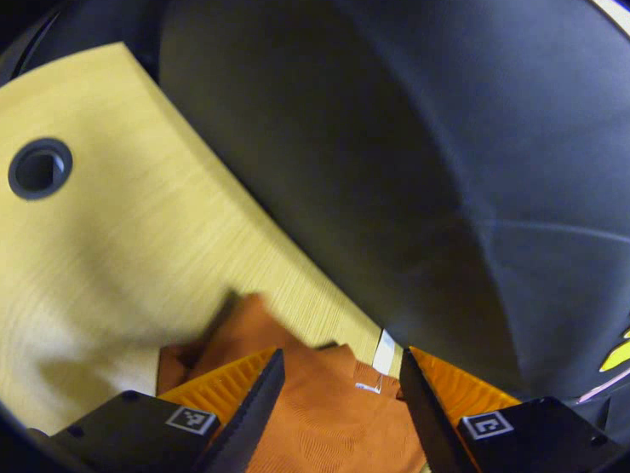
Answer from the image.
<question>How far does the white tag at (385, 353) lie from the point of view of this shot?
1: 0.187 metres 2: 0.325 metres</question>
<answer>2</answer>
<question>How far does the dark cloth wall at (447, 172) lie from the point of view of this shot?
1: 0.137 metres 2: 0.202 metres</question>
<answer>1</answer>
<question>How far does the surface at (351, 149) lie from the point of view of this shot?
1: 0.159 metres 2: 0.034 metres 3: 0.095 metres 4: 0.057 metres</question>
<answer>1</answer>
